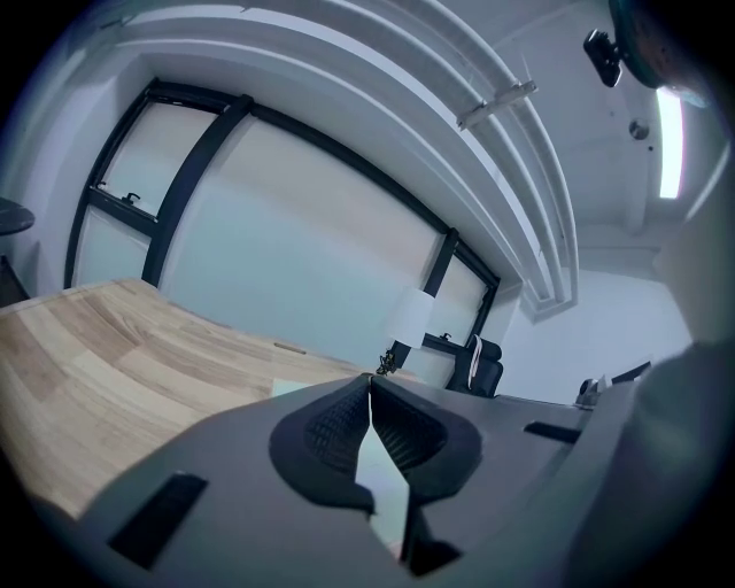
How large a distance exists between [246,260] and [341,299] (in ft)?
1.83

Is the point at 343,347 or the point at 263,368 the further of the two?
the point at 343,347

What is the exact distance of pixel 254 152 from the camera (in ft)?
2.19

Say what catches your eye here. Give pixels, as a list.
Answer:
- sheet (292, 388)

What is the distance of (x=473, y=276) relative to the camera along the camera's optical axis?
142.1cm

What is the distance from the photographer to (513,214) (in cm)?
92.0

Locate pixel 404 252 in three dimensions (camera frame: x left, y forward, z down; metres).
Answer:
(-0.249, 1.124, -0.282)

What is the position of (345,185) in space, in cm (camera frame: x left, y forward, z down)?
(12.8, 89.5, -62.5)

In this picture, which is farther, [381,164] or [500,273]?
[500,273]

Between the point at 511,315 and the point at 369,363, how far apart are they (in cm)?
137.4

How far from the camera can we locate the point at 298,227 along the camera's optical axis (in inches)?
33.09

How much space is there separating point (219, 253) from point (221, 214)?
0.20 m

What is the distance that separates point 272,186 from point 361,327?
0.96 metres

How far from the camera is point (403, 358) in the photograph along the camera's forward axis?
46.93 inches

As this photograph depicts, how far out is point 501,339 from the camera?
4.393 feet

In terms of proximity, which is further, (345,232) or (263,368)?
(345,232)

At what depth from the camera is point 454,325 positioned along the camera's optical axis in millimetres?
1423

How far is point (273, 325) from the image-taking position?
0.87 meters
